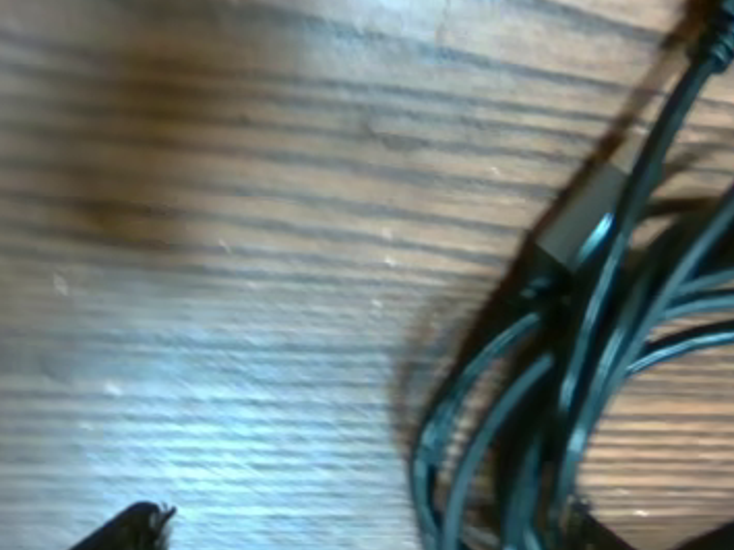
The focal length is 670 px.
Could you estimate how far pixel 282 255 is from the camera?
0.13 metres

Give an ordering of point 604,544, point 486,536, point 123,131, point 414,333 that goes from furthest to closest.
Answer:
point 486,536 → point 414,333 → point 123,131 → point 604,544

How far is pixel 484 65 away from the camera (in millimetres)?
123

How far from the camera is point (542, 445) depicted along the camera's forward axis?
138mm

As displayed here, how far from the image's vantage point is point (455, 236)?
0.13 meters

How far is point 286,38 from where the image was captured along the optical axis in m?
0.12

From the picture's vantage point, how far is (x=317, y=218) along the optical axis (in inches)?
4.99

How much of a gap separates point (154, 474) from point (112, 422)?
0.01 meters

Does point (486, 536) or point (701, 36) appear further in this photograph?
point (486, 536)

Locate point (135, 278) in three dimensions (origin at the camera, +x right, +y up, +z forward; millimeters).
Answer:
(-43, -1, 125)

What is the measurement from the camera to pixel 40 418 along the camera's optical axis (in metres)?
0.13

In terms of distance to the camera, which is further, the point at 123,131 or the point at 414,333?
the point at 414,333

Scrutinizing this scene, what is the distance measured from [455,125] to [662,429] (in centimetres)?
9.0

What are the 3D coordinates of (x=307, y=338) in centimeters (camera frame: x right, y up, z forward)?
(-1.2, -1.3, 13.4)

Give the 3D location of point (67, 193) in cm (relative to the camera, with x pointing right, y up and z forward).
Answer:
(-5.2, 1.4, 11.8)

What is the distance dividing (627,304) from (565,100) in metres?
0.04

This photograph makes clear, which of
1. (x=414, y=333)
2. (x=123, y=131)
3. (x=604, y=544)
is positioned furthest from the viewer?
(x=414, y=333)

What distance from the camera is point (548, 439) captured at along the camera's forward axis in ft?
0.44

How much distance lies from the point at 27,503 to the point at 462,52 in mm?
123

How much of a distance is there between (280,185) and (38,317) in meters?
0.05

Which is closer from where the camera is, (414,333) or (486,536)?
(414,333)

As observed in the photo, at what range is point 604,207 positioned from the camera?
134 mm

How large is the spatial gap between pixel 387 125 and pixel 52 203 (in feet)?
0.20
